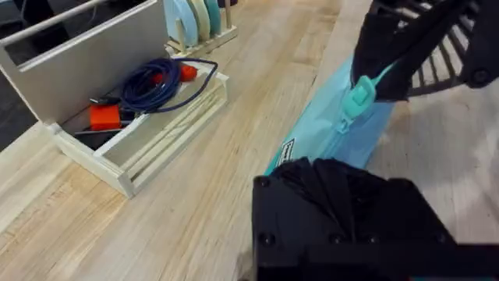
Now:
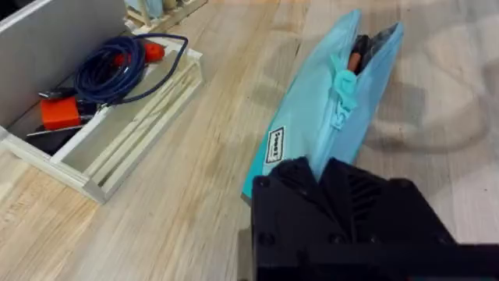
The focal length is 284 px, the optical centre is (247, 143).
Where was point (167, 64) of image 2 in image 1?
[198, 83]
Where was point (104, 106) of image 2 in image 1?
[142, 113]
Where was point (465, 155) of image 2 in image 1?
[470, 182]
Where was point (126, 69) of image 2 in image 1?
[163, 84]
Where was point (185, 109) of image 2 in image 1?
[209, 124]
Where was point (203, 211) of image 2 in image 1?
[219, 212]
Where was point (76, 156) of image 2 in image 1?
[115, 153]
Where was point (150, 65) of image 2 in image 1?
[184, 83]
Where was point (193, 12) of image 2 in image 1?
[223, 44]
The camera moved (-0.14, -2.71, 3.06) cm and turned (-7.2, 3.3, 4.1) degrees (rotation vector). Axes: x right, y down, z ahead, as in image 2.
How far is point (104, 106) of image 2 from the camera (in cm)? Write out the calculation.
Match in image 1: (142, 113)
Lens distortion: small
With the camera's turn undone = (142, 113) rotated by (7.2, -3.3, -4.1) degrees = (117, 84)
Disparity in y = 84 - 106 = -22 px
Pixels from centre = 84 - 143 = -59 px
Depth = (focal length · move down - pixels from centre · move ahead) / disparity = (284 · (-2.71) - (-59) · 3.06) / (-22) = (-769.64 - (-180.54)) / (-22) = -589.1 / (-22) = 26.8 cm
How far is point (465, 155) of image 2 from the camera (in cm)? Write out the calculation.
Match in image 1: (470, 182)
Lens distortion: small
With the camera's turn undone = (470, 182) rotated by (7.2, -3.3, -4.1) degrees = (444, 131)
Disparity in y = 131 - 155 = -24 px
Pixels from centre = 131 - 143 = -12 px
Depth = (focal length · move down - pixels from centre · move ahead) / disparity = (284 · (-2.71) - (-12) · 3.06) / (-24) = (-769.64 - (-36.72)) / (-24) = -732.92 / (-24) = 30.5 cm
